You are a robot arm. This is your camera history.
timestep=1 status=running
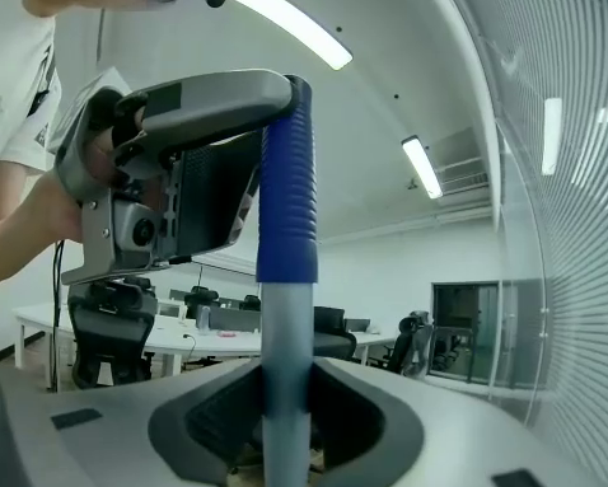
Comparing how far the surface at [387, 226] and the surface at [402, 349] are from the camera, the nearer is the surface at [402, 349].
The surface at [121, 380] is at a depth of 0.74m.
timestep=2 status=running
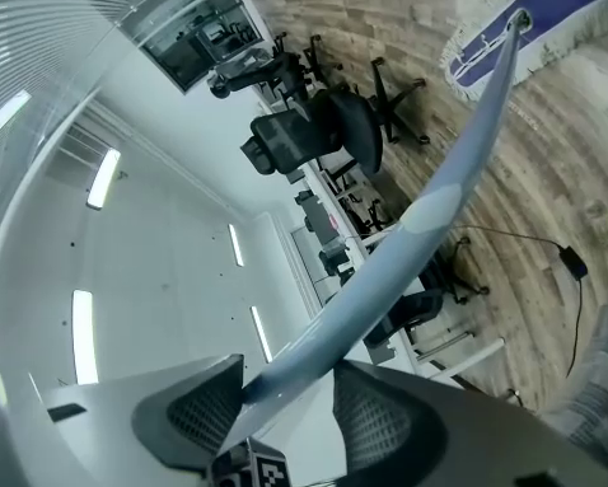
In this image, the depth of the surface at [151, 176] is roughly 3.47m.
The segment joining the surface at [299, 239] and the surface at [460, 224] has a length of 5.37m.
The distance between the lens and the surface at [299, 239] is 6.46m.
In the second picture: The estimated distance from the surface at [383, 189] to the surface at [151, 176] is 4.61m.
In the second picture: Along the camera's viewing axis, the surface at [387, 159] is 1.98m out.
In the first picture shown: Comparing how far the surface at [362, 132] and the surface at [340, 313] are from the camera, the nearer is the surface at [340, 313].
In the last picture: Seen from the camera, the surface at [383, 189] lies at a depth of 2.51m.
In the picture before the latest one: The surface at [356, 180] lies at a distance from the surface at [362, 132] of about 1.04m.
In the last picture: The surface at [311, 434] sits 2.25m from the camera.
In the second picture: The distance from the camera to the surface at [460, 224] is 1.27m.
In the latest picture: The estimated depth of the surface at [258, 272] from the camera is 5.71m.
